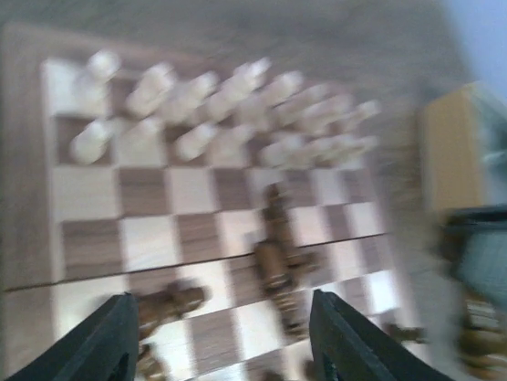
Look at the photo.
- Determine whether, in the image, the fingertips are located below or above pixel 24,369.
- above
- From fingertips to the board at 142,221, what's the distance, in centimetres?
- 11.3 cm
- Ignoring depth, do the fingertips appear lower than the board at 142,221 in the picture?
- yes
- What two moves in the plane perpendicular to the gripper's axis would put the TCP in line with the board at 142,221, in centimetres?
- left 4.5 cm, then down 3.1 cm
